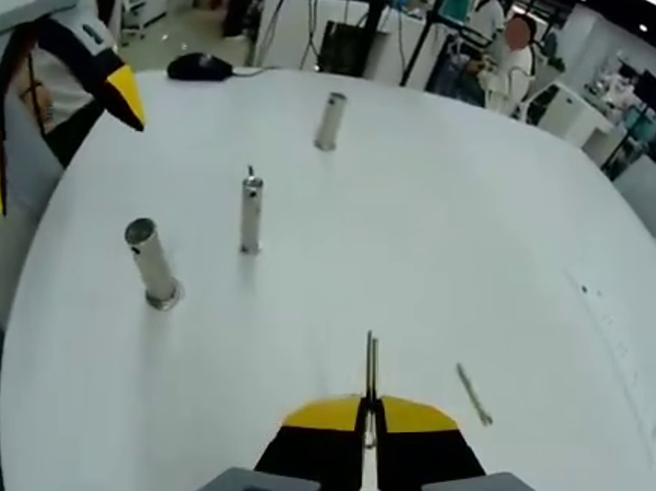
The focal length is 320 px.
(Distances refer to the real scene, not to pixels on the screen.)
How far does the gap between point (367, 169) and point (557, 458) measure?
341 millimetres

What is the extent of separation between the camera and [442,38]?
1.68 meters

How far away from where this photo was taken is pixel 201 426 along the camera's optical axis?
152mm

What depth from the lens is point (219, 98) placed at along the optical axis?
0.39m

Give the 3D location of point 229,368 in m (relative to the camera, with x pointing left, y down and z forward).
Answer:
(0.062, 0.074, 0.180)

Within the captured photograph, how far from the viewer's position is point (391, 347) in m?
0.21

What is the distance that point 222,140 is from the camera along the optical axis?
328 mm

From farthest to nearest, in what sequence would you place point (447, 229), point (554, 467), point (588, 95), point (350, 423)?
point (588, 95) → point (447, 229) → point (554, 467) → point (350, 423)

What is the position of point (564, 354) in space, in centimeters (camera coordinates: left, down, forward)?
(-22.4, 10.4, 23.2)

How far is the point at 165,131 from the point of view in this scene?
322 millimetres

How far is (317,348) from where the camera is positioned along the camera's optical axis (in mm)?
201

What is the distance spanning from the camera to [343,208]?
0.963ft

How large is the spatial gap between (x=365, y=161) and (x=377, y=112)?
0.15 m

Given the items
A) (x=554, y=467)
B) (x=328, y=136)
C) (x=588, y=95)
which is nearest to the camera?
(x=554, y=467)

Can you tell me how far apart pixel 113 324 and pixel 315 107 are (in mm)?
367

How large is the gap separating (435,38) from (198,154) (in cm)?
201.7

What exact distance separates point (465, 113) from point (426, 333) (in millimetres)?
519

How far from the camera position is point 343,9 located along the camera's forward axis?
1.46m

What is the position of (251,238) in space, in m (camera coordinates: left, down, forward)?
(0.056, -0.005, 0.227)

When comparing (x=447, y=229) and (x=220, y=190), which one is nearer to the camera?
(x=220, y=190)

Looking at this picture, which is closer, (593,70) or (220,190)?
(220,190)

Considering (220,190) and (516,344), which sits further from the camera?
(220,190)

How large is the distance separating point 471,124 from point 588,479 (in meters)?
0.58
